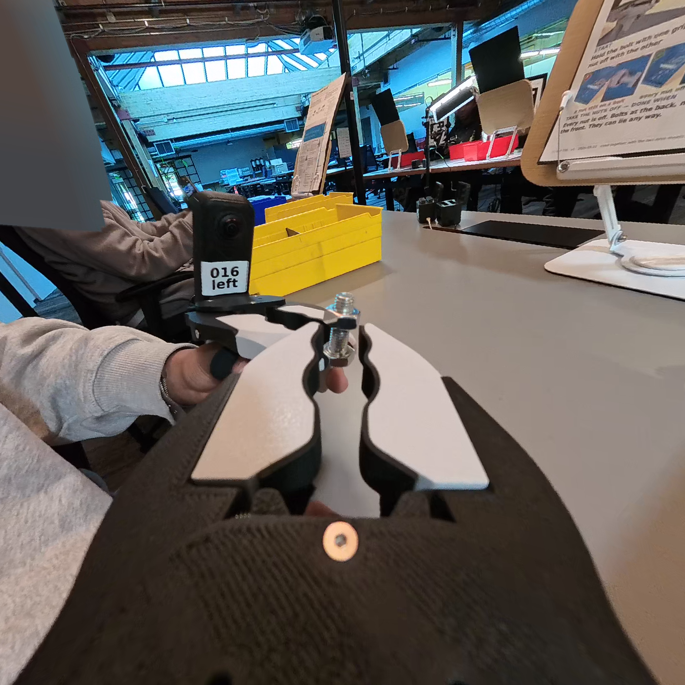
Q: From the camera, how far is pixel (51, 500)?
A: Around 222 millimetres.
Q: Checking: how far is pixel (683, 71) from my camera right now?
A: Around 273 millimetres.
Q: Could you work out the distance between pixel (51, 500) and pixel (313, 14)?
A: Around 7285 millimetres.
